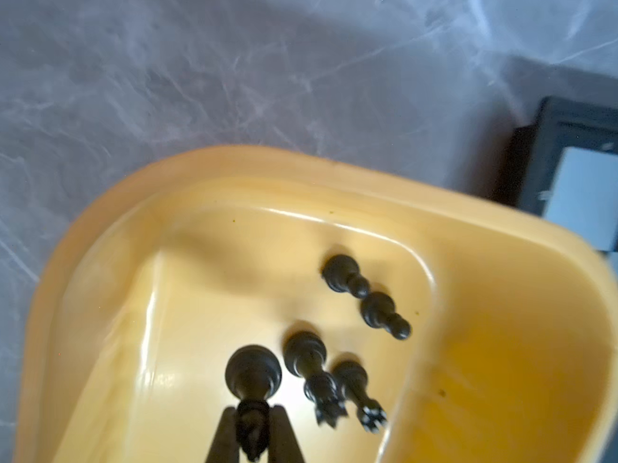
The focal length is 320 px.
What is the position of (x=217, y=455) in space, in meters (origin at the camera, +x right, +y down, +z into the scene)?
(-0.021, 0.048, 0.069)

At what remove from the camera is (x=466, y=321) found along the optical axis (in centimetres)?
15.0

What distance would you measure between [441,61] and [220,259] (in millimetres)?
120

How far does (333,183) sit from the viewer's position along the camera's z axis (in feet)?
0.24

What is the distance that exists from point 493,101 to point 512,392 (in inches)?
4.38

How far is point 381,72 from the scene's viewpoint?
0.14 meters

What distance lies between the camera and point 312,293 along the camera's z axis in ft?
0.47

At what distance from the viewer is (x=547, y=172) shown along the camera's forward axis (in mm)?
144

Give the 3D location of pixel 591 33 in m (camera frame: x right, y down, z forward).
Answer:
(0.118, -0.078, 0.163)

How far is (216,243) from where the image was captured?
128mm

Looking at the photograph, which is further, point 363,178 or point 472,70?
point 472,70

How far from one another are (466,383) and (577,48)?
14.3 cm

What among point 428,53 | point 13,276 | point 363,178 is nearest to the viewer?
point 363,178

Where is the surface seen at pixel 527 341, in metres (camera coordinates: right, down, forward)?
(0.075, 0.037, 0.126)

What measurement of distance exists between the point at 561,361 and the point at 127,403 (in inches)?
6.45

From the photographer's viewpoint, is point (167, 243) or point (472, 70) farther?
point (472, 70)

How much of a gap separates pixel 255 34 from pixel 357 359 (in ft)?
0.46

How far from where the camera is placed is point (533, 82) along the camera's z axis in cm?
15.9

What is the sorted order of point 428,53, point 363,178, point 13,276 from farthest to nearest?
1. point 428,53
2. point 13,276
3. point 363,178

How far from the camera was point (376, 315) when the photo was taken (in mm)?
147

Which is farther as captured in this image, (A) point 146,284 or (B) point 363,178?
(A) point 146,284

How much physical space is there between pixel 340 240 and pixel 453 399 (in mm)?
82

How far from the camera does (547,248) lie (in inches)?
3.65
